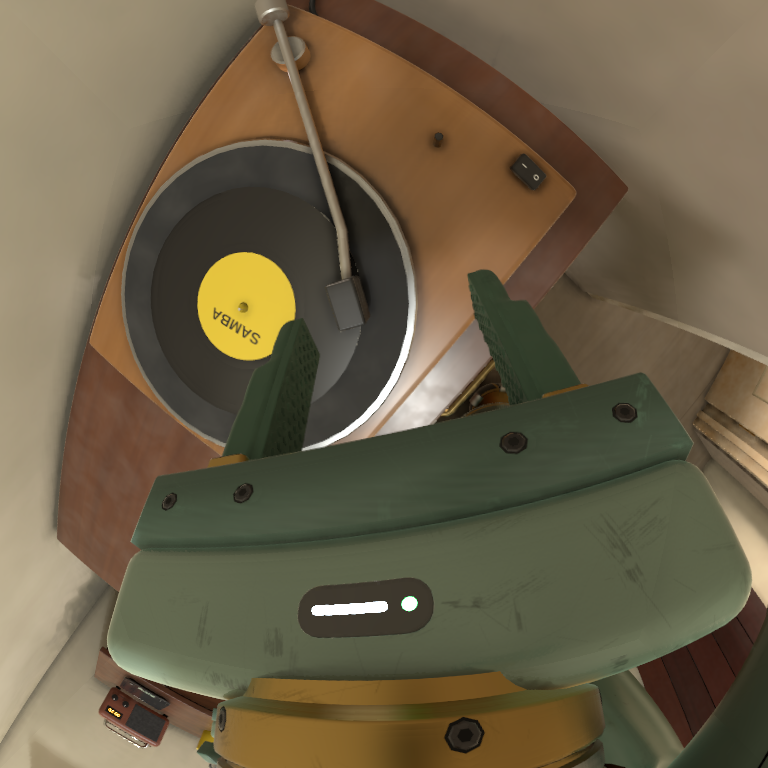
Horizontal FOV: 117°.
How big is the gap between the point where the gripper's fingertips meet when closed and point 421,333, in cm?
12.1

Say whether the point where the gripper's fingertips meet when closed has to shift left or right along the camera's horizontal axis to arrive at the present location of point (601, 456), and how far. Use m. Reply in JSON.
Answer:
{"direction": "right", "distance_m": 0.032}

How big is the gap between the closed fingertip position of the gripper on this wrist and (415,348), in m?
0.124

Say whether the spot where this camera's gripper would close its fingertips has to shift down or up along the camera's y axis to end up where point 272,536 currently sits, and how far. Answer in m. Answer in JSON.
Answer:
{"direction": "down", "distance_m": 0.053}

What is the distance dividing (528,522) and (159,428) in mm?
444

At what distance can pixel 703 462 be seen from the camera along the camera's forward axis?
119.5 cm

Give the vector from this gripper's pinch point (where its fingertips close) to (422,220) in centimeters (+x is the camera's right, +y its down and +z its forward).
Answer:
(2.4, -8.4, 9.1)

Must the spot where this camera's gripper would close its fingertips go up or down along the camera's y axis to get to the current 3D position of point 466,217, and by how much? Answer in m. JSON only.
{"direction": "up", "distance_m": 0.087}

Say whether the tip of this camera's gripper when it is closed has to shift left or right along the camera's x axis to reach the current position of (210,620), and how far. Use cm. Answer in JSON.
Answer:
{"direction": "left", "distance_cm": 2.9}

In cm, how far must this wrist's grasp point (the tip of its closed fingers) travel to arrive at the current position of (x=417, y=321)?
11.9

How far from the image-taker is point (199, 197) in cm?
23.2

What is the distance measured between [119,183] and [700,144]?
1.764 ft

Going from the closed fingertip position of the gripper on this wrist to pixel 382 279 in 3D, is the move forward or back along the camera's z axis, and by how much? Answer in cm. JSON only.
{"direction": "forward", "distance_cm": 9.5}

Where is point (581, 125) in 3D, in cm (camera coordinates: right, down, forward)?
(23.0, -30.1, 32.4)

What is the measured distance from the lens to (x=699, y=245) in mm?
329

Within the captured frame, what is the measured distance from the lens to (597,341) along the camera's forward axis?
107.7cm

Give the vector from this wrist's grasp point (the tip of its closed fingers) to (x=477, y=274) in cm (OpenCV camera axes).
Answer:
(3.3, -1.3, -1.6)

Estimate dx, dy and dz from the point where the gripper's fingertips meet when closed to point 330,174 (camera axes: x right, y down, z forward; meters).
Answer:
(-0.038, -0.112, 0.073)

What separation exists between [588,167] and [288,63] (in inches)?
10.24

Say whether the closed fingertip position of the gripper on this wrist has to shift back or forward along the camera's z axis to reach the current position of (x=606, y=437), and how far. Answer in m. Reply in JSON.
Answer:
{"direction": "back", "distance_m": 0.097}
